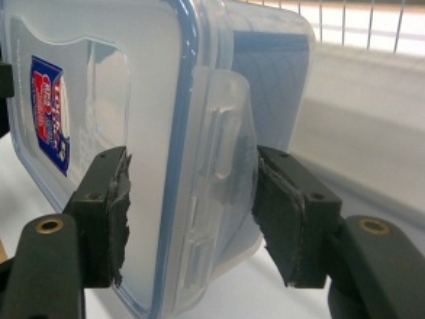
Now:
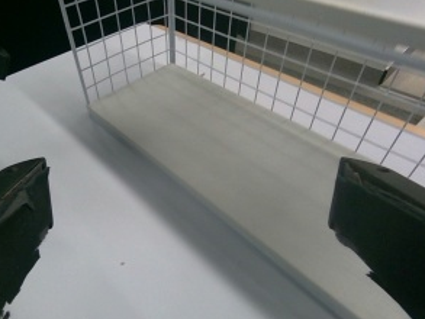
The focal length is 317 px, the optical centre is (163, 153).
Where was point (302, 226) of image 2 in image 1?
[403, 158]
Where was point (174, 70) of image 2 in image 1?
hidden
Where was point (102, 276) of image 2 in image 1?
hidden
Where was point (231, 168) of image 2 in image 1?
[306, 115]
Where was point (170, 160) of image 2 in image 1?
hidden
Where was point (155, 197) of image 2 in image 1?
hidden
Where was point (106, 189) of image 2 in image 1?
hidden
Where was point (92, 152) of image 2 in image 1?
hidden
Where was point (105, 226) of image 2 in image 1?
hidden
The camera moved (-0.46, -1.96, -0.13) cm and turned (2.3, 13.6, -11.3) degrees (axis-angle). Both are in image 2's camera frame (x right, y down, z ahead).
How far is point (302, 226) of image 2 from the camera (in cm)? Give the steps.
Match in image 1: (403, 158)
Lens distortion: small
Corrected for the turn = (403, 158) rotated by (-2.3, -13.6, 11.3) degrees = (296, 203)
Shift in y = 203 − 226 = -23 px
Pixels from centre = 203 − 153 = 50 px
Depth = (focal length × move down − pixels from centre × move ahead) ÷ shift = (317 × (-1.96) − 50 × (-0.13)) ÷ (-23) = (-621.32 − (-6.5)) ÷ (-23) = -614.82 ÷ (-23) = 26.7 cm
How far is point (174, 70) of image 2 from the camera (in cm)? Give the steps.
Match in image 1: hidden, so can't triangulate
Estimated depth ≈ 46.4 cm
